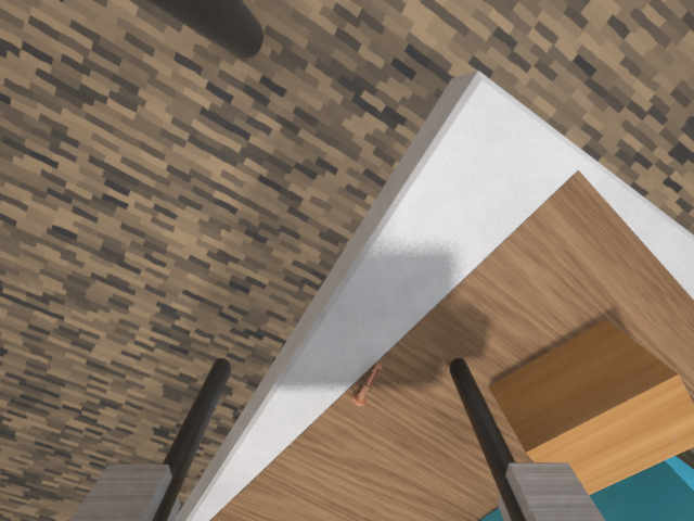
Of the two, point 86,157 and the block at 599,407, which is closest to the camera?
the block at 599,407
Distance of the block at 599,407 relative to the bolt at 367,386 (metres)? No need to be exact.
It's about 0.08m.
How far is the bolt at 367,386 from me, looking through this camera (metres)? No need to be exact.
That's 0.14m.
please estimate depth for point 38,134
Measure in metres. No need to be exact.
It's 0.82m away.
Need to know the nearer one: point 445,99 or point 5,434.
Should be point 445,99.
